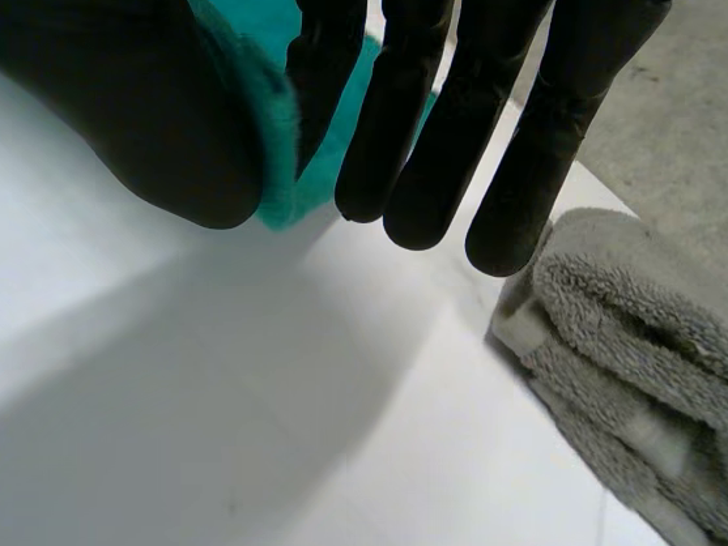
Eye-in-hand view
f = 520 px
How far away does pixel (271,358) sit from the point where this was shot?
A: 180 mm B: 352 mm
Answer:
A
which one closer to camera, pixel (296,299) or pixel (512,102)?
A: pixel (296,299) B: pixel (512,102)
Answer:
A
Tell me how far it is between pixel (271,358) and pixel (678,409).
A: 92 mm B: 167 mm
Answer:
B
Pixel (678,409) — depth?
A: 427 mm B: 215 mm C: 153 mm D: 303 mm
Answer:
B
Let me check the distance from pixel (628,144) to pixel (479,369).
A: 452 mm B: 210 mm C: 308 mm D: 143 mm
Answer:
A
